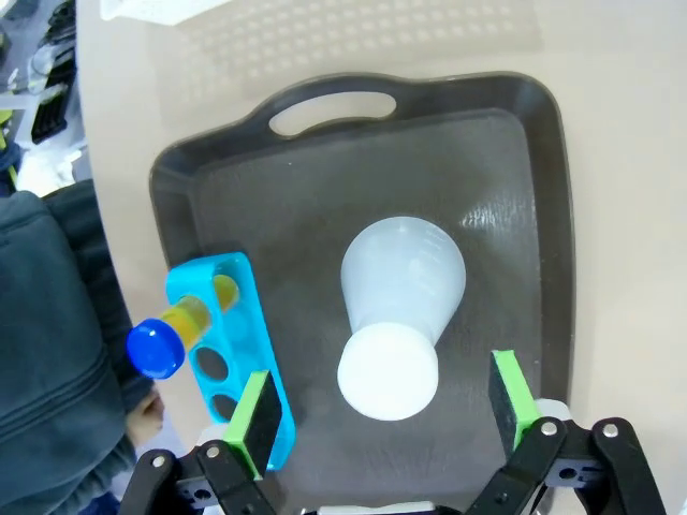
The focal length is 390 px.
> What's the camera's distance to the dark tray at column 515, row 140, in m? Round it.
0.23 m
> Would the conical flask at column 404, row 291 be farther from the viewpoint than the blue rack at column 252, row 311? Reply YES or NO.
NO
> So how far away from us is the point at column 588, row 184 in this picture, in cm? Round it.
23 cm
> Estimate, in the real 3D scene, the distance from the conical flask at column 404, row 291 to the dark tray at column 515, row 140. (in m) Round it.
0.14 m
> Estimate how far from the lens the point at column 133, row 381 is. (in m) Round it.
0.45 m
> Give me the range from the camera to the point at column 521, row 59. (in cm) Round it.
22 cm
